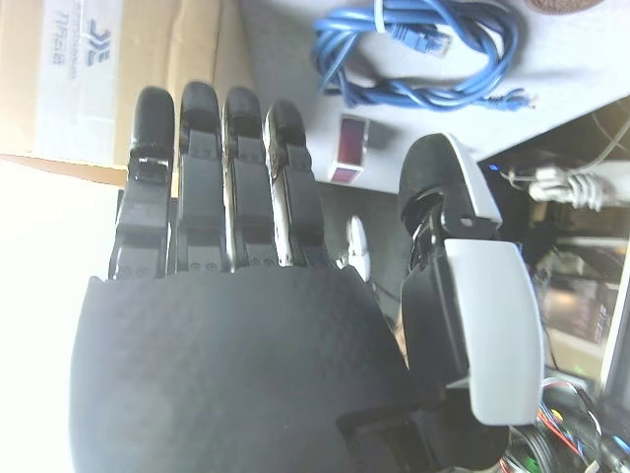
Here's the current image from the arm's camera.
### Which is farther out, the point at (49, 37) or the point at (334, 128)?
The point at (334, 128)

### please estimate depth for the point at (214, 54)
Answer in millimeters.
182 mm

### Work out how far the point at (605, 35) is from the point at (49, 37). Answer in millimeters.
335 mm

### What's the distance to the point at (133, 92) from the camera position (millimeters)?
177 mm

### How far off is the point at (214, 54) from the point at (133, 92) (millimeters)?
52 mm

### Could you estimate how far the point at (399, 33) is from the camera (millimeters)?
175 mm

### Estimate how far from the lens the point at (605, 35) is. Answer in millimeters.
185 mm

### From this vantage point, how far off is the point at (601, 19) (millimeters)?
173 mm

